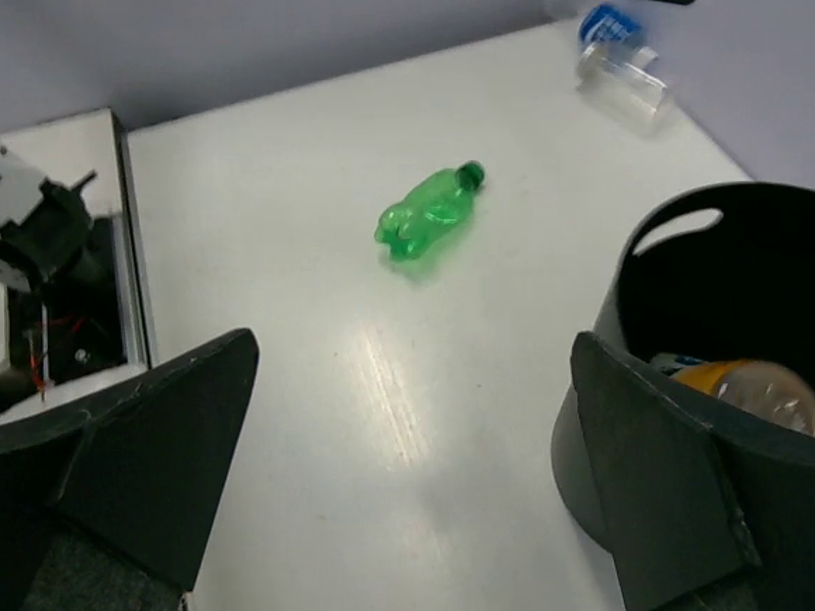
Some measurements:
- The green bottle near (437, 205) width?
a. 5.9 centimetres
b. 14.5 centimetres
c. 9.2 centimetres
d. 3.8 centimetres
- a.
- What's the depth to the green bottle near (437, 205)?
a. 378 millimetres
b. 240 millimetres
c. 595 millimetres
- c.
